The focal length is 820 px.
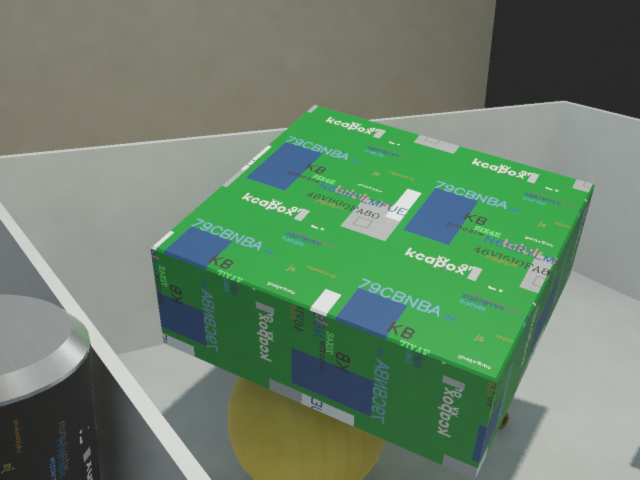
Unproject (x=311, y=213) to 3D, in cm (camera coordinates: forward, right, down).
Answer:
(31.2, -0.3, -1.0)

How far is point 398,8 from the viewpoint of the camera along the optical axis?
3.677 metres

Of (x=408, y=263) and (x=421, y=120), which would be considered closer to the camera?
(x=408, y=263)

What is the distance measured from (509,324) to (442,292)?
25 millimetres

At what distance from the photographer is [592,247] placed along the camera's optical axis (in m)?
0.573

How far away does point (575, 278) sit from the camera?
0.579 m

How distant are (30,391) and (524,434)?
27.7 cm

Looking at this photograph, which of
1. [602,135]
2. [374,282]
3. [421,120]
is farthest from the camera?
[602,135]

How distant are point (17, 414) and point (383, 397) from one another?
134 mm

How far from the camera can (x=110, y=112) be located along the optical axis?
2.998 meters

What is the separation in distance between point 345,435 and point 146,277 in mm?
178

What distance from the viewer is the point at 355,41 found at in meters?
3.586

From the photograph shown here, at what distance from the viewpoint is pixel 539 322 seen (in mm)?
306

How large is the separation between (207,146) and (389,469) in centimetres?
19.3

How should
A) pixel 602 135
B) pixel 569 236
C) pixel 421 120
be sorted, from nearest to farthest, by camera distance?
1. pixel 569 236
2. pixel 421 120
3. pixel 602 135

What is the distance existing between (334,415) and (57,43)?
276.7 cm

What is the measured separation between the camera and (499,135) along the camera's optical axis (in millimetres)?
551

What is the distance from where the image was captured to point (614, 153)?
54.5 centimetres

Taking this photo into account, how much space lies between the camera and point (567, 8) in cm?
372.5

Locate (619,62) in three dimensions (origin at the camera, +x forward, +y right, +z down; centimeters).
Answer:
(356.6, 130.5, -77.3)

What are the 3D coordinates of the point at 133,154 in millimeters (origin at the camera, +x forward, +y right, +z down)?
(419, -95, -44)

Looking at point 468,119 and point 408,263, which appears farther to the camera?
point 468,119

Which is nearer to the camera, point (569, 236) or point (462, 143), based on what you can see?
point (569, 236)
